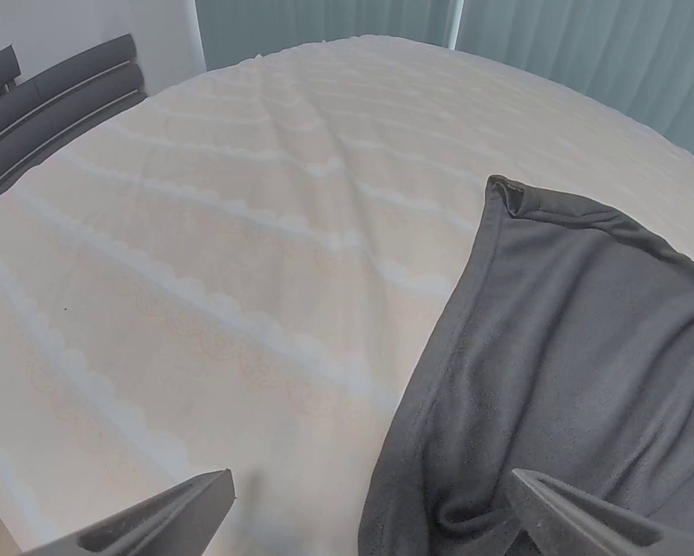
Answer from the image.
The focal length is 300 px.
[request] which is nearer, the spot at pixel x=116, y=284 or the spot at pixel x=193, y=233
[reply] spot at pixel x=116, y=284
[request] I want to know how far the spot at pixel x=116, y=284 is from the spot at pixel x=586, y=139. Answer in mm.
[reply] 657
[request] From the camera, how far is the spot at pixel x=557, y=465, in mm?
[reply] 101
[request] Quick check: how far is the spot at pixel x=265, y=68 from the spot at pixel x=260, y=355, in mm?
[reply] 617
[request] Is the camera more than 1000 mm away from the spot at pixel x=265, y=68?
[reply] no
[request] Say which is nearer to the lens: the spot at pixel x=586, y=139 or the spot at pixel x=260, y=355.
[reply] spot at pixel x=260, y=355
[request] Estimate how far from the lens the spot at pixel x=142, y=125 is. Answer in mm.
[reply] 366
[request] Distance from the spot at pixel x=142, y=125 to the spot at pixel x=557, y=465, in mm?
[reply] 557
